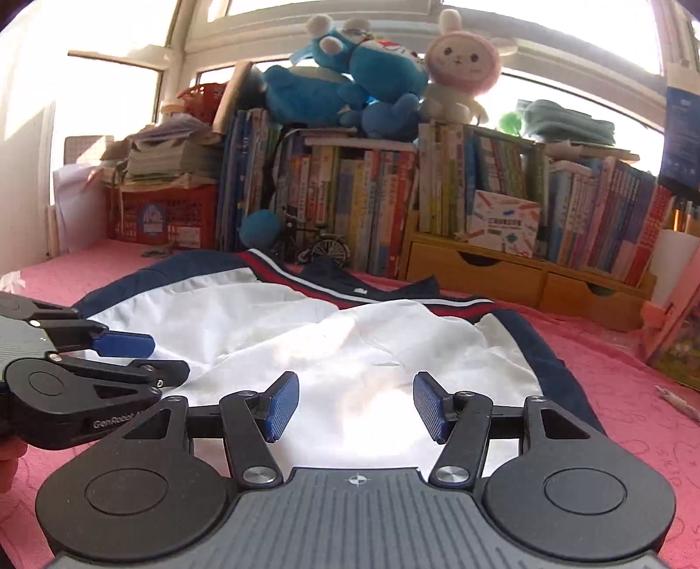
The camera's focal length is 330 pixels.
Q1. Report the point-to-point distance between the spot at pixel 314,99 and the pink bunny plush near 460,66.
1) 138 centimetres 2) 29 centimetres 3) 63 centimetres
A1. 2)

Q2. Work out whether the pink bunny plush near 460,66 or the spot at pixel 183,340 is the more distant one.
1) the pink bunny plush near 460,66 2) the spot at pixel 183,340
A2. 1)

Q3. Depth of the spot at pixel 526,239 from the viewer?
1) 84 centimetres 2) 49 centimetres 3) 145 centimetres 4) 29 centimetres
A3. 2)

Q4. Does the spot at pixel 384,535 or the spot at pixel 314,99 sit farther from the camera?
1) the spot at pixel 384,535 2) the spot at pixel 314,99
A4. 2)

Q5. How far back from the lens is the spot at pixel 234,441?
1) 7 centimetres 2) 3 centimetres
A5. 1)

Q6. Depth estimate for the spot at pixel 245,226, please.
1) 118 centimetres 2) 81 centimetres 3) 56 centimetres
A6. 3)

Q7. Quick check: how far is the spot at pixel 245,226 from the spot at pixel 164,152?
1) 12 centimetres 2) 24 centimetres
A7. 2)

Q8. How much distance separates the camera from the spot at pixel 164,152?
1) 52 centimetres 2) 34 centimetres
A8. 1)

